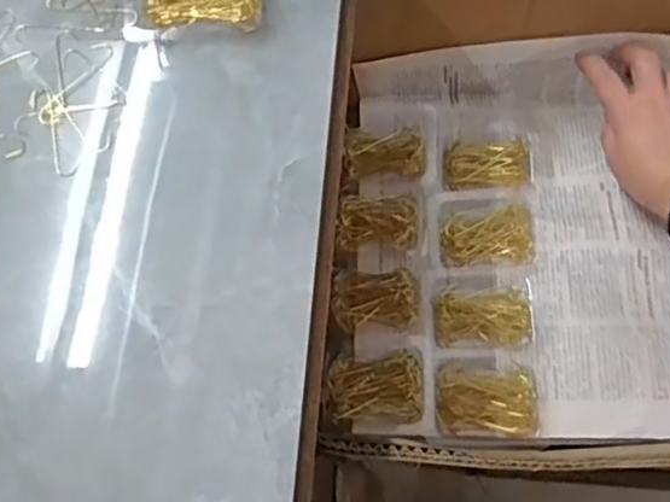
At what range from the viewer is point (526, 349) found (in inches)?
21.55

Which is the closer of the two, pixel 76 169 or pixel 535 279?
pixel 76 169

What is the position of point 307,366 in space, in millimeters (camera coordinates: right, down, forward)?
(-14, 59, 358)

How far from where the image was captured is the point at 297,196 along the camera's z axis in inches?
15.27

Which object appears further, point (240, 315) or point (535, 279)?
point (535, 279)

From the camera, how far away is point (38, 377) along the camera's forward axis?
0.369m

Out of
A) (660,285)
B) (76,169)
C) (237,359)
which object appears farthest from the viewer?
(660,285)

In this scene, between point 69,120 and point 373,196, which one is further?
point 373,196

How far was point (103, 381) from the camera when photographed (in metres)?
0.364

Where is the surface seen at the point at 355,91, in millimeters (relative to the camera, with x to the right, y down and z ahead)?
(19, -150, 654)

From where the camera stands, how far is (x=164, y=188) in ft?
1.325

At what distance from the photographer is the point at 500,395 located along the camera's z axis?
1.749ft

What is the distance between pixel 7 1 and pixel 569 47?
16.69 inches

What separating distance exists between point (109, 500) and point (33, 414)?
62 mm

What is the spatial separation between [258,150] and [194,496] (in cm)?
18.9

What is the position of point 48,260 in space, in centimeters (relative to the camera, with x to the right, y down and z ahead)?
(-15.8, 0.5, 39.2)

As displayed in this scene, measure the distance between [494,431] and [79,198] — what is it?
33.9 cm

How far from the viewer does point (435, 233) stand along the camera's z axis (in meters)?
0.591

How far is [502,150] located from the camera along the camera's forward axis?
60.2 centimetres

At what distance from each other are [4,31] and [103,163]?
0.412ft

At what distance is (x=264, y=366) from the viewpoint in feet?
1.173

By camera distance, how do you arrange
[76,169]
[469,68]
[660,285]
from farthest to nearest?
[469,68] > [660,285] > [76,169]

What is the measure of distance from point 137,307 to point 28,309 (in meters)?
0.060
